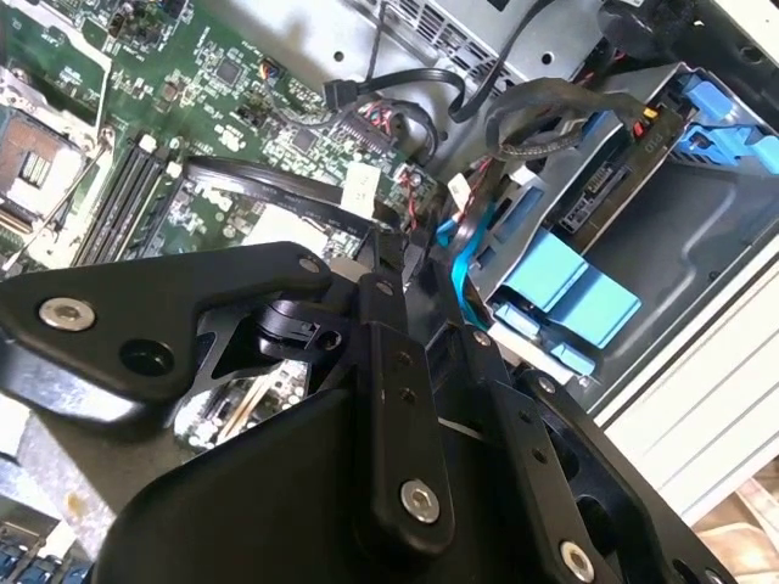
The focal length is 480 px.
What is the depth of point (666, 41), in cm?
17.7
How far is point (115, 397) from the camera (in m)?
0.062
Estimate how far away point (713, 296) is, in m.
0.185
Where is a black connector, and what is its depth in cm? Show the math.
Pixel: (342, 91)
Opposite edges: (324, 95), (358, 95)
Apparent span = 358 - 324 = 34 px
True span ~ 2.0 cm
Depth = focal length * true span / apparent span = 480 * 2.0 / 34 = 28.2 cm
